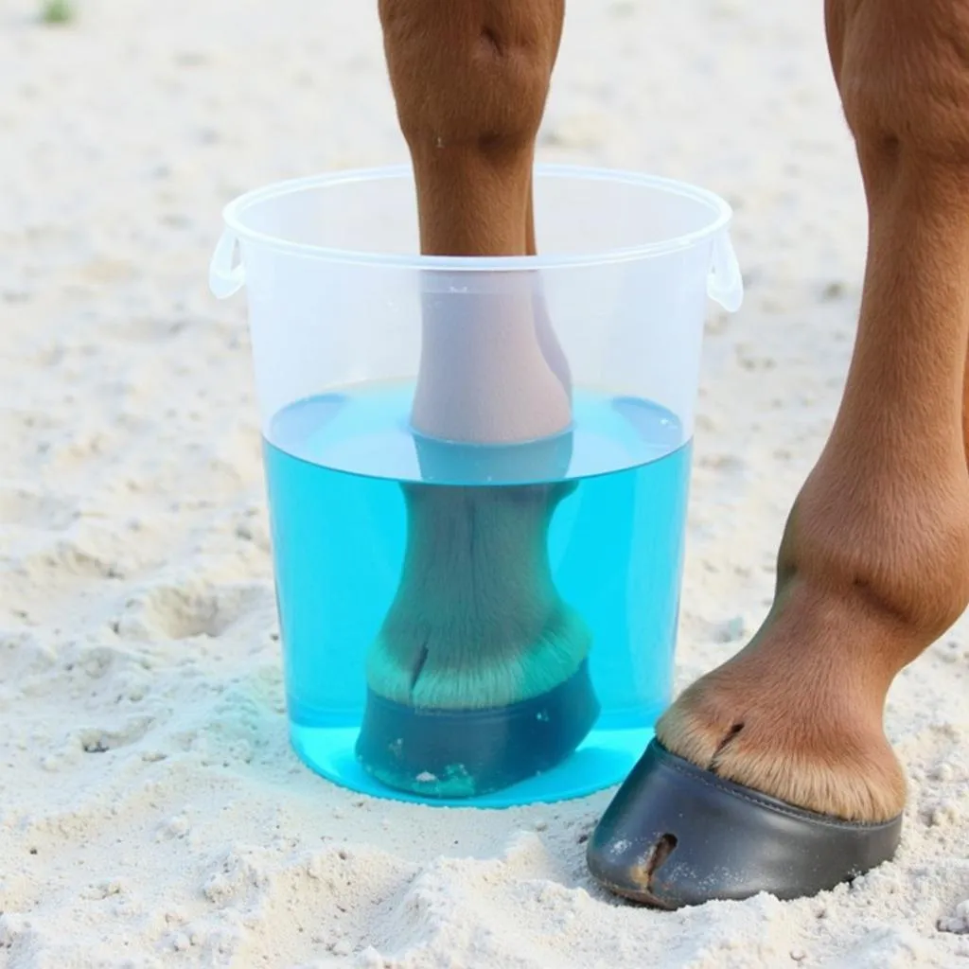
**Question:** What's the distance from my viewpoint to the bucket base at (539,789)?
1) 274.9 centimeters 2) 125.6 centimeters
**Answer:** 2)

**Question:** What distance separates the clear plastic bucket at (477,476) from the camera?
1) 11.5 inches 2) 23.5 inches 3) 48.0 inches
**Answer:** 3)

